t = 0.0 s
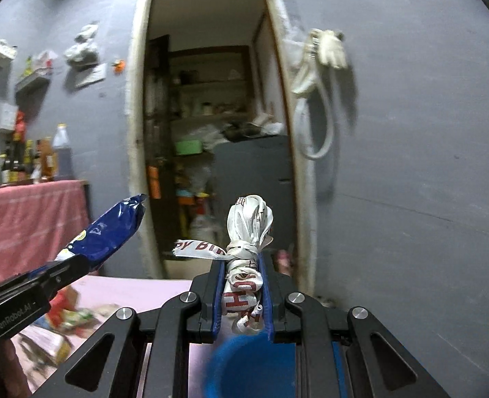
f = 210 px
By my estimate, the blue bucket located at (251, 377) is 31 cm from the camera.
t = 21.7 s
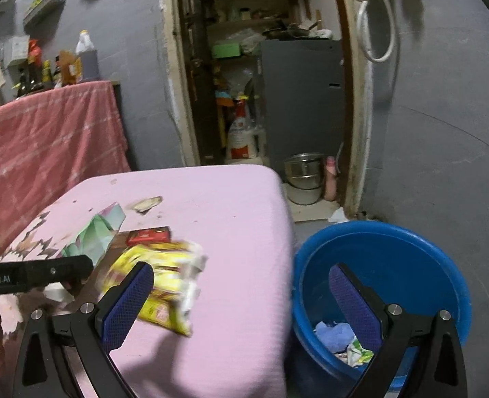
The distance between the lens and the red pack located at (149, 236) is 19 cm.
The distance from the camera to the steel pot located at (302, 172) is 99 cm.
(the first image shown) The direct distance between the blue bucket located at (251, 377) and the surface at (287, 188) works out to 108 cm.
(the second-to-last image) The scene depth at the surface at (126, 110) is 73 cm.
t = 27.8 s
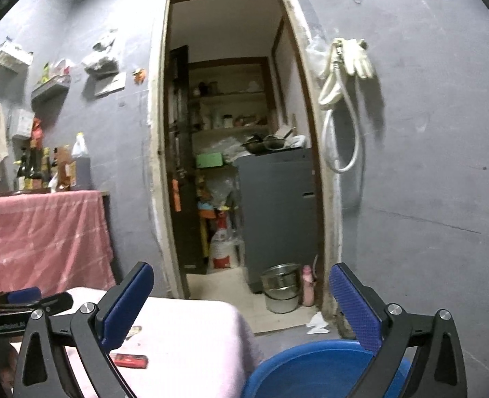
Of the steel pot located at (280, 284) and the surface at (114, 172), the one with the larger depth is the steel pot located at (280, 284).
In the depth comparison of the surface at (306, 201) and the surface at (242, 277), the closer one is the surface at (306, 201).
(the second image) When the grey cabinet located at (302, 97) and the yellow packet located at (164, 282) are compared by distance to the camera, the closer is the yellow packet.
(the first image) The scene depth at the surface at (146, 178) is 84 cm.
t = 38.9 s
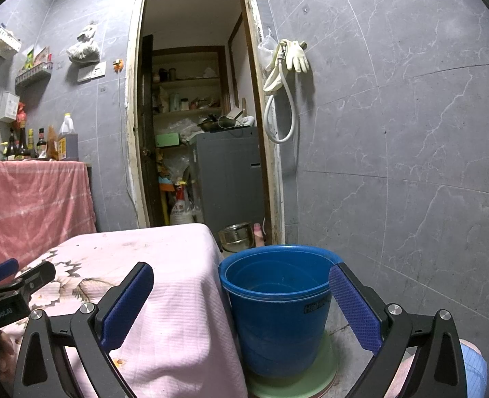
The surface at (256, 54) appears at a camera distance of 100 cm.
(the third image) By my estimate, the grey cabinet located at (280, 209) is 120 cm from the camera.
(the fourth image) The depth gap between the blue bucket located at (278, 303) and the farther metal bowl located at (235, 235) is 93 cm.
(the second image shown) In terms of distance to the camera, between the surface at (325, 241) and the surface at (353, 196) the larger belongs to the surface at (353, 196).
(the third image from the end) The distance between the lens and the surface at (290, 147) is 115 cm.
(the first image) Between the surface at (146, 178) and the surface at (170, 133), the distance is 90 cm.
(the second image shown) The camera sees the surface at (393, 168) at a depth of 70 cm.
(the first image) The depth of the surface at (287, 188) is 127 cm.
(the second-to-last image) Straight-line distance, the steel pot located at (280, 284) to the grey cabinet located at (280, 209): 42 cm.
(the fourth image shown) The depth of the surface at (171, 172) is 208 cm.
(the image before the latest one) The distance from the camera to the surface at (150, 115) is 76 cm.
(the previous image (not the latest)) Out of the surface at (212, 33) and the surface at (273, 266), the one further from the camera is the surface at (212, 33).
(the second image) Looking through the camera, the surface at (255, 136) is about 166 cm away.
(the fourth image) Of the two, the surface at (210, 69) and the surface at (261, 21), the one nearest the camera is the surface at (261, 21).
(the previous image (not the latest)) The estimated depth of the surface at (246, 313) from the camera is 103 cm.
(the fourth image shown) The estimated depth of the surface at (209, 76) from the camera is 208 cm.
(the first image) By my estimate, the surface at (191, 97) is 197 cm from the camera.
